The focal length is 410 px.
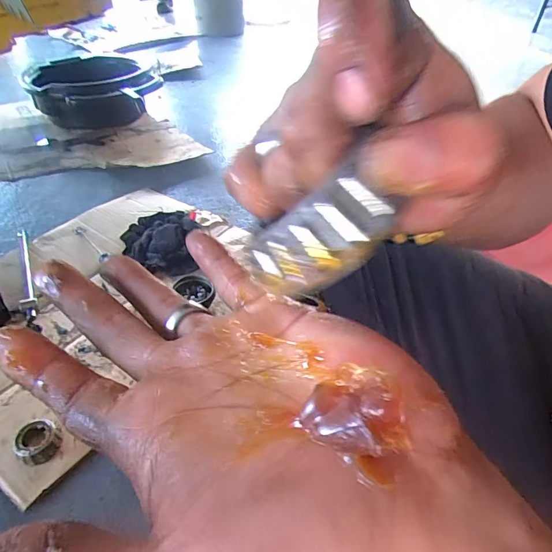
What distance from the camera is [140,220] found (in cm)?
87.6

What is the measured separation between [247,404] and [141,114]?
1.28 m

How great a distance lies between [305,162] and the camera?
133 millimetres

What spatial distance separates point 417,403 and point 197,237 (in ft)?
0.40

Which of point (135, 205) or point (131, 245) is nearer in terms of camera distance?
point (131, 245)

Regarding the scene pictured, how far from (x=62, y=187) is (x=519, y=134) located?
40.45 inches

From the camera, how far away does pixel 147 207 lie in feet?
3.06

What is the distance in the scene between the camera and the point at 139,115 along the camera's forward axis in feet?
4.05

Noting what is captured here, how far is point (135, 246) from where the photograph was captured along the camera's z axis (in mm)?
813

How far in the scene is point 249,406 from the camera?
0.13 meters

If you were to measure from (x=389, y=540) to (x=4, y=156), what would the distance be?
1343 millimetres

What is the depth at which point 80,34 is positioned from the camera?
83.37 inches

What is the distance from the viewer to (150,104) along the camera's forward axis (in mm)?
1475

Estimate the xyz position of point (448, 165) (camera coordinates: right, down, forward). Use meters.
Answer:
(0.049, -0.032, 0.119)

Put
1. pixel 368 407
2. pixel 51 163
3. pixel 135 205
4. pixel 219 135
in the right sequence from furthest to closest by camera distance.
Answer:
pixel 219 135, pixel 51 163, pixel 135 205, pixel 368 407

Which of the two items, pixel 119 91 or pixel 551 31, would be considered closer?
pixel 119 91

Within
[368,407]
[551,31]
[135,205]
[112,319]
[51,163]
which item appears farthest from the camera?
[551,31]

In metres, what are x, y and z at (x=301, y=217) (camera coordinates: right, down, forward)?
(0.008, -0.018, 0.128)

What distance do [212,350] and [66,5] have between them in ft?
2.98

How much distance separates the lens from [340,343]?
137mm

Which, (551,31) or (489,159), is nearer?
(489,159)

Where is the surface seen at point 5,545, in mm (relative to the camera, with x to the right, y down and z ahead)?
(-70, 70, 107)

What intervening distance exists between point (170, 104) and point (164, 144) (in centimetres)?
38.5
